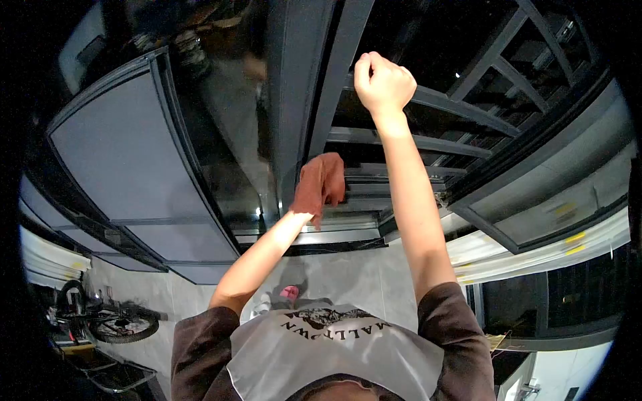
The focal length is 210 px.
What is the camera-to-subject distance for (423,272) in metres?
0.25

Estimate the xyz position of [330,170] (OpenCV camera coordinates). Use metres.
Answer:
(-0.002, -0.068, 0.389)

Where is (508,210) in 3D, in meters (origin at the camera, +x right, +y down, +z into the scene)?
(0.703, 0.019, 0.594)

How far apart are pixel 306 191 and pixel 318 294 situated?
106.6 cm

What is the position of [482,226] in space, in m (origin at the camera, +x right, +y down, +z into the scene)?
(0.627, 0.084, 0.688)

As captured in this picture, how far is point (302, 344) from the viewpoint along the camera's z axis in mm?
207

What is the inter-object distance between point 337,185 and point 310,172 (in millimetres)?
102

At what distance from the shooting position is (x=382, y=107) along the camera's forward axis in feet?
0.83

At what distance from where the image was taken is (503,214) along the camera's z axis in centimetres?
61.4

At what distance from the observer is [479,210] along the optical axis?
637 millimetres

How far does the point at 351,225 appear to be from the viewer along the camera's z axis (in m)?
1.22

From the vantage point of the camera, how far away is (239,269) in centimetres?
29.9

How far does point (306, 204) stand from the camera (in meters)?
0.33

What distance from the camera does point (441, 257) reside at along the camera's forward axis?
0.826 ft
